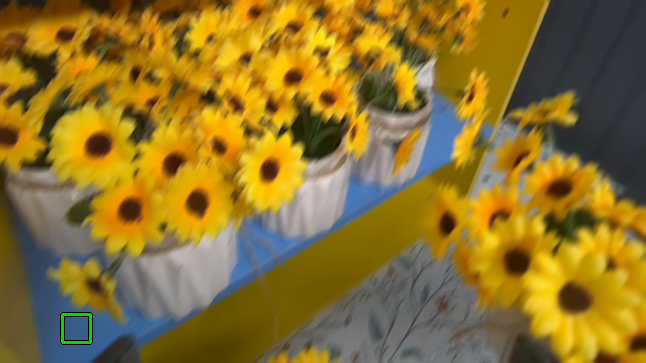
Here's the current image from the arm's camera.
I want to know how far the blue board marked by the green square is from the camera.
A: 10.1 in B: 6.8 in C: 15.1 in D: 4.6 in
A
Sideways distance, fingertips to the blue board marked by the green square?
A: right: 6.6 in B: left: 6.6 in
B
